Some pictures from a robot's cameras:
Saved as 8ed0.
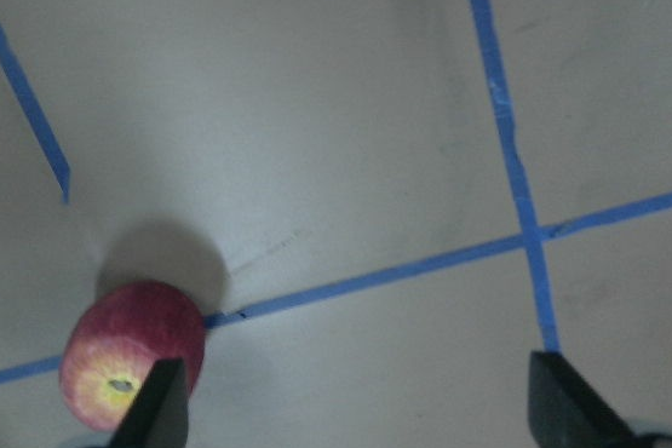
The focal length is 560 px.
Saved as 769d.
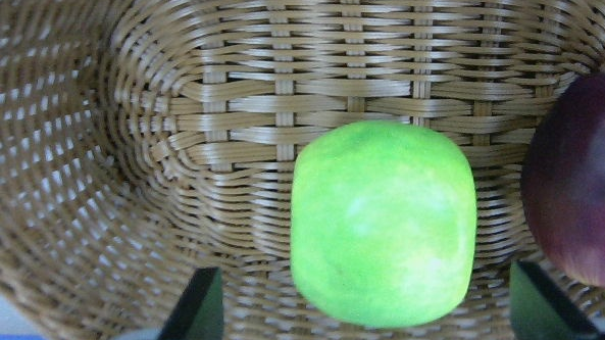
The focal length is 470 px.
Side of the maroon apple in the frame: right.
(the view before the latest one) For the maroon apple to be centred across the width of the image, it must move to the right.
